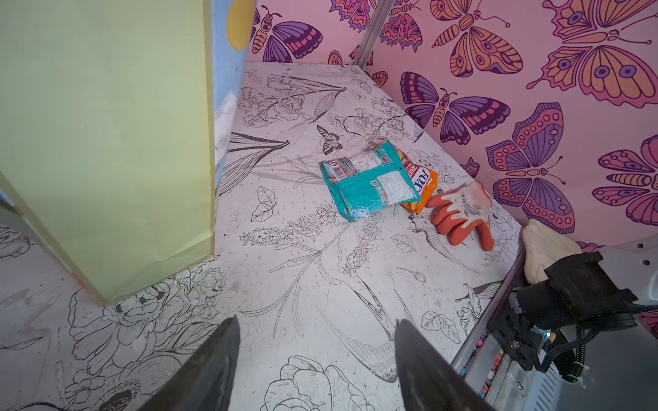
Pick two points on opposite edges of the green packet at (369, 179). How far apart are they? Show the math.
Real span ≈ 11.6 cm
Opposite edges: (361, 153), (380, 210)
Apparent span = √((380 - 361)² + (210 - 153)²) = 60 px
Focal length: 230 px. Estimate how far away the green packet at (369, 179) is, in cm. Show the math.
Depth = focal length · real span / apparent span = 230 · 11.6 / 60 = 44.5 cm
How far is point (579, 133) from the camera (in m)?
0.507
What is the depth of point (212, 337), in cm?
8.2
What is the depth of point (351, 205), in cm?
40.0
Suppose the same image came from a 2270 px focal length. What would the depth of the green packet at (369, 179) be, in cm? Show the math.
Depth = focal length · real span / apparent span = 2270 · 11.6 / 60 = 438.9 cm
